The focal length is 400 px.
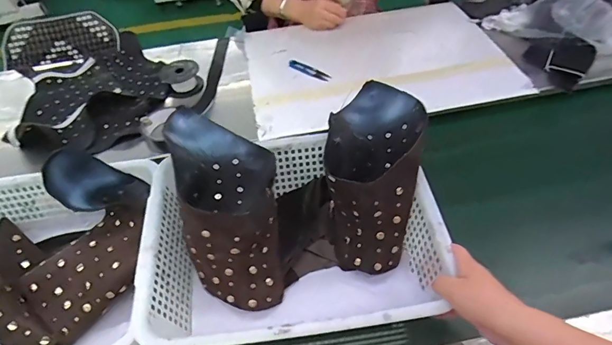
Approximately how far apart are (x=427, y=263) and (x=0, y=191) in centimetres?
65.0

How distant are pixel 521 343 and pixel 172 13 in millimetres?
2617

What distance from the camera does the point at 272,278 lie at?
1.850 feet

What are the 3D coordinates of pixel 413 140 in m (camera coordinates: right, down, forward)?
(0.157, -0.047, 0.584)

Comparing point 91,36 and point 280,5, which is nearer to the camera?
point 280,5

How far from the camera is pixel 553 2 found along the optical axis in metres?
0.855

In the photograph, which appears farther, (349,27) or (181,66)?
(349,27)

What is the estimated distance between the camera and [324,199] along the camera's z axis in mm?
626

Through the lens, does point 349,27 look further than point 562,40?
Yes

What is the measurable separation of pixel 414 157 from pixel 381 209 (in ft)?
0.277

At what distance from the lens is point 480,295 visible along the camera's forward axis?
428mm

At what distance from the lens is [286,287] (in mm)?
579

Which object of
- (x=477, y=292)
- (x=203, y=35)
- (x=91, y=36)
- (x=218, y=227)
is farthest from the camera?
(x=203, y=35)

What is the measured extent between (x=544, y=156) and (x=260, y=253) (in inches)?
24.52

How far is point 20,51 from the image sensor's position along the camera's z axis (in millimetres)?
1378

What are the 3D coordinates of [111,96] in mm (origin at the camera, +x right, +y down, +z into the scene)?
(-412, -160, 848)

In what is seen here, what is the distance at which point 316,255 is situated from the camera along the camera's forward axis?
2.036ft

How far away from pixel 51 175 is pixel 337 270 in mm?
432

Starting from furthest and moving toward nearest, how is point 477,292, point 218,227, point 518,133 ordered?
point 518,133, point 218,227, point 477,292

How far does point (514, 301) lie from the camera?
0.418 metres

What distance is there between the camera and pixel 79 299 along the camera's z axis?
1.779ft

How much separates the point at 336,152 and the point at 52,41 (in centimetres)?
130.3

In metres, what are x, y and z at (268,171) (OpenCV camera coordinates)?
(-0.055, -0.002, 0.597)
